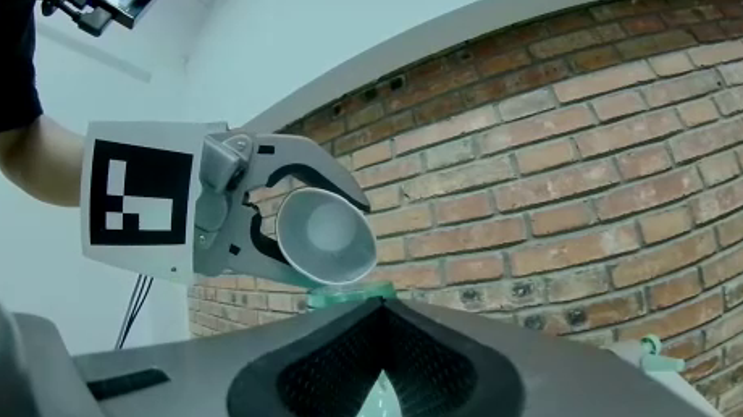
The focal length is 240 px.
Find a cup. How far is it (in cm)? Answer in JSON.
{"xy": [320, 233], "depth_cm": 19.3}
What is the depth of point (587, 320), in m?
0.308
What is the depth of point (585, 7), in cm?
40.7
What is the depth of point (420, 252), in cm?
48.1
